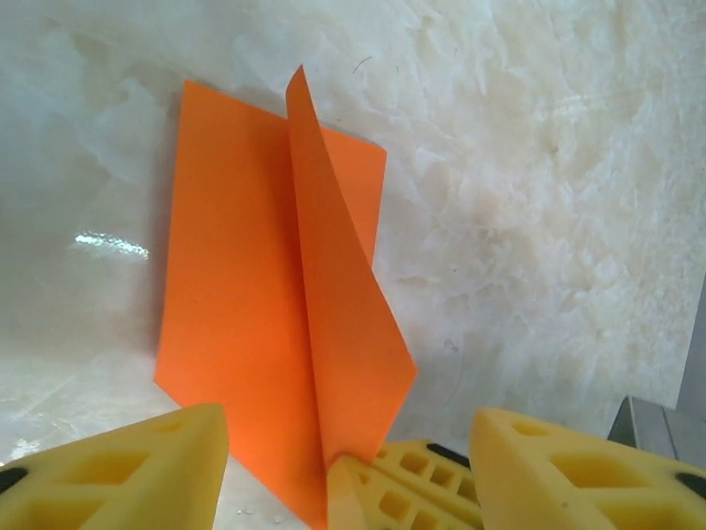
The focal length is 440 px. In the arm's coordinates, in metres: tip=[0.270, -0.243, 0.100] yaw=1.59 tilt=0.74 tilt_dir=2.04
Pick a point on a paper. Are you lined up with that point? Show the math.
Paper: at (254, 320)
Going straight down, the gripper lands at: (202, 334)
Error right in the picture ≈ 0.020 m
Error up in the picture ≈ 0.002 m
Picture right, in the arm's axes = (cos(yaw), sin(yaw)) = (cos(1.59), sin(1.59)) = (-0.019, 1.000)
Picture up, in the arm's axes = (-sin(yaw), cos(yaw)) = (-1.000, -0.019)
Move = error right × picture right + error up × picture up = 0.020 × (-0.019, 1.000) + 0.002 × (-1.000, -0.019) = (-0.002, 0.020) m
New position = tip + move = (0.270, -0.243) + (-0.002, 0.020) = (0.268, -0.223) m
Distance to move = √((-0.002)² + 0.020²) = 0.02010 m
Lined up (within 0.02 m)? 0.02010 ≥ 0.02, so no
